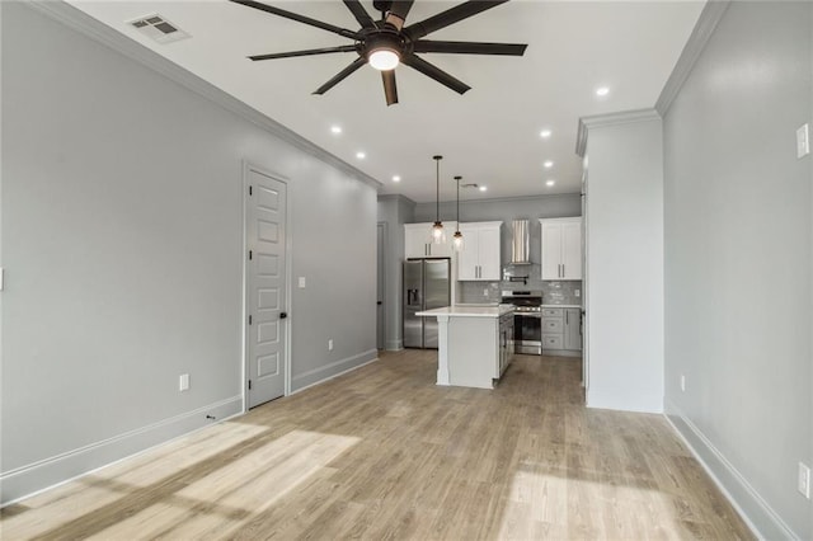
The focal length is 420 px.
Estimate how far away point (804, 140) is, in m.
1.70
